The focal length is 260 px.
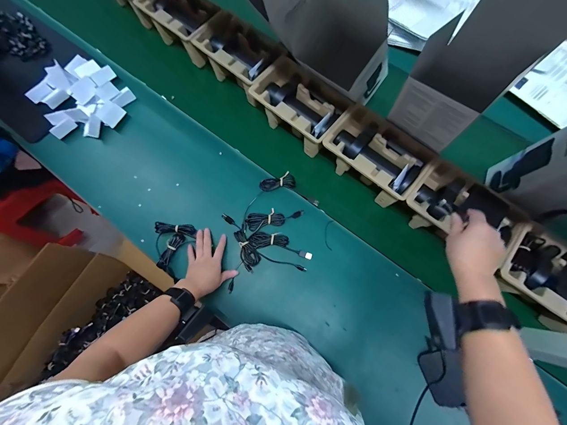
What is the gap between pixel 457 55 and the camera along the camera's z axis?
1.726 ft

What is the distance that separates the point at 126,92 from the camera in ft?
2.40

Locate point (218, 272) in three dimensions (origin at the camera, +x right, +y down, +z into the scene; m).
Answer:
(-0.141, 0.131, 0.564)

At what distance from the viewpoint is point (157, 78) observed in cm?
87.3

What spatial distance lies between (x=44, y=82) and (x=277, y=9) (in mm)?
672

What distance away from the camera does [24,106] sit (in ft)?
2.35

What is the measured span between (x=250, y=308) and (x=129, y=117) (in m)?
0.63

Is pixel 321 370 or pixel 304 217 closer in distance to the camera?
pixel 321 370

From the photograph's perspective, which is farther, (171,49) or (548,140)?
(171,49)

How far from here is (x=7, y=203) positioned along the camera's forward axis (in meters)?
0.97

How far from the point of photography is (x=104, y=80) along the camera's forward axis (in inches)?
28.87

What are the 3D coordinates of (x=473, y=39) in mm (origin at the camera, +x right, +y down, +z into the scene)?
(367, -334, 501)

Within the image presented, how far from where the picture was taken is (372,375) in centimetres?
57.7

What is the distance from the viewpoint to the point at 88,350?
354 millimetres

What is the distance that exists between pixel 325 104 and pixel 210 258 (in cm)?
45.3

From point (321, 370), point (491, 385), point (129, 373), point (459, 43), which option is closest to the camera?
point (129, 373)

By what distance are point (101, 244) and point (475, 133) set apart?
6.070 feet

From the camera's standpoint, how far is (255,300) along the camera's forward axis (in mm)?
606

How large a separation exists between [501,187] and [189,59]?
3.137 ft

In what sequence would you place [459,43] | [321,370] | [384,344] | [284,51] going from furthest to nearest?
1. [284,51]
2. [384,344]
3. [459,43]
4. [321,370]

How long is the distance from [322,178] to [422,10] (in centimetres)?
61.9

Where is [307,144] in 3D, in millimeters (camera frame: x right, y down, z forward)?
(62, -177, 670)

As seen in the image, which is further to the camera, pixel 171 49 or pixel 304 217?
pixel 171 49
